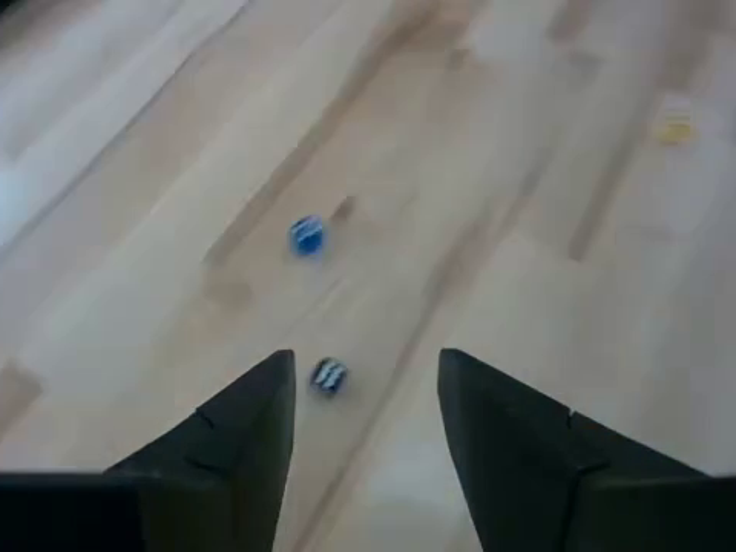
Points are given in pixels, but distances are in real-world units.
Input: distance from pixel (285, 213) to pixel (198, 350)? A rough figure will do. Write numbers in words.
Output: nine centimetres
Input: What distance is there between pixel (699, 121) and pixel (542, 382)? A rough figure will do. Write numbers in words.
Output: twenty-one centimetres
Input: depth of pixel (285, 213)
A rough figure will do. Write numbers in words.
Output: twenty-eight centimetres
